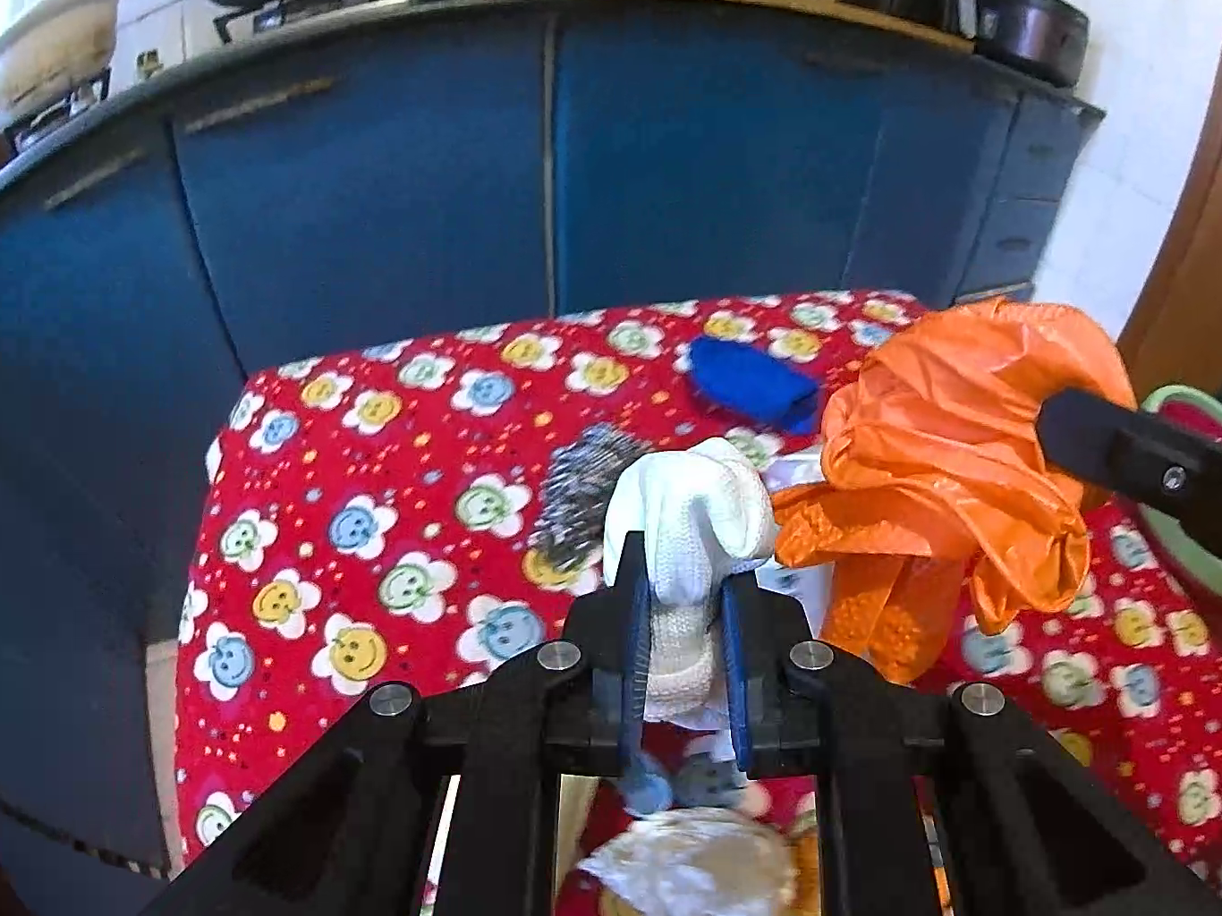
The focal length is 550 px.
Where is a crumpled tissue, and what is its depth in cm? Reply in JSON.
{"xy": [695, 877], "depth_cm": 10.9}
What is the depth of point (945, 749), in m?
0.062
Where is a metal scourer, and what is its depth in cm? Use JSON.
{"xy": [588, 483], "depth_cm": 24.4}
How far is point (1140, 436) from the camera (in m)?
0.089
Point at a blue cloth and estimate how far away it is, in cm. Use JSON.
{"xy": [749, 385], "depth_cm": 31.4}
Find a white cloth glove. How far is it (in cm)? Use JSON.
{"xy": [695, 510], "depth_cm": 10.2}
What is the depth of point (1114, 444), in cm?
9.5
